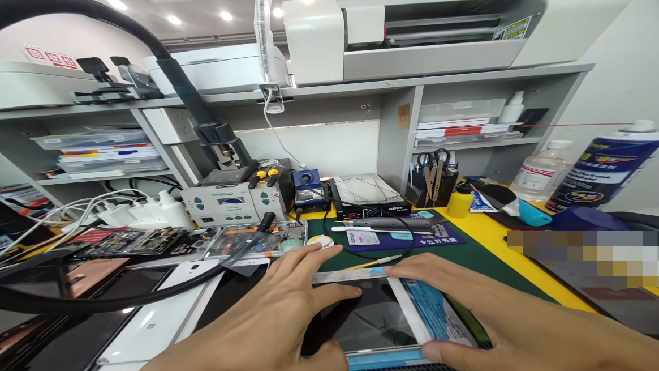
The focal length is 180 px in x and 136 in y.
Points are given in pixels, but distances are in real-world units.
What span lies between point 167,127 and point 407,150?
1.644 feet

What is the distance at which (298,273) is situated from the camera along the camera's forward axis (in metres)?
0.186

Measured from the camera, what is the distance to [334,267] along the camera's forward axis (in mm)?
289

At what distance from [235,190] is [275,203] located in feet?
0.272

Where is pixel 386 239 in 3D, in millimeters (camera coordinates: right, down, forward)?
(104, 130, 344)

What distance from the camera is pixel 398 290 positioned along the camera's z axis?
216mm

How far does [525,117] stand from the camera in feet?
1.449

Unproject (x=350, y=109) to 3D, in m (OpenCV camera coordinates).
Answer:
(0.059, -0.289, 0.509)

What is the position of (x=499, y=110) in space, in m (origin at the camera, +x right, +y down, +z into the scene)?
(0.358, -0.210, 0.391)

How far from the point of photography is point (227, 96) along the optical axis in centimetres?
32.1

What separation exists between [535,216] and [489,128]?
238mm

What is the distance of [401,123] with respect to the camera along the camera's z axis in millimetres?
412

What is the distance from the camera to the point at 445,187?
0.420 metres

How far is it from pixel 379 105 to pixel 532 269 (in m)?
0.528

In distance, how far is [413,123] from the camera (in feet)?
1.234

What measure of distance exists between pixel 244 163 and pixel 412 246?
390 mm

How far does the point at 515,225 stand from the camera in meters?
0.358

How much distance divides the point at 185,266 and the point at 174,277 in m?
0.024
